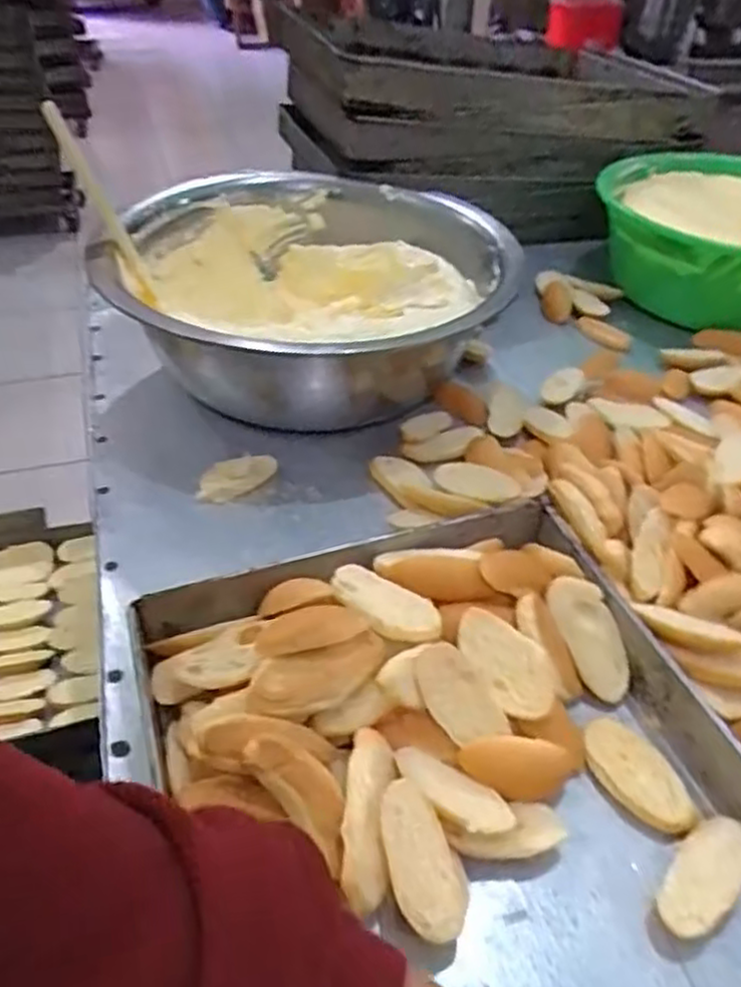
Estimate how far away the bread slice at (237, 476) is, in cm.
74.7
